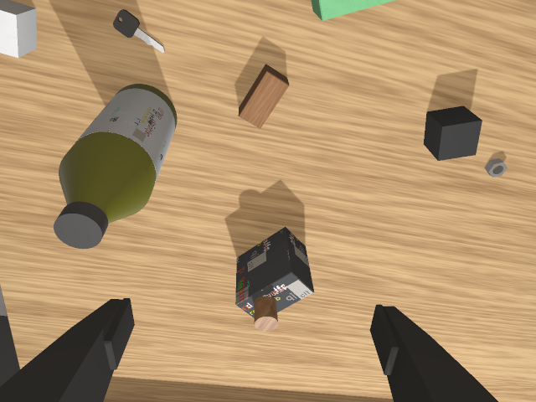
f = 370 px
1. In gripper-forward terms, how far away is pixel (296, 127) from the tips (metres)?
About 0.318 m.
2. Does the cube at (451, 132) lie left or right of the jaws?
For the cube at (451, 132), it's right.
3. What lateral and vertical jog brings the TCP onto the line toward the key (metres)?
Jog 0.118 m left and 0.066 m up.
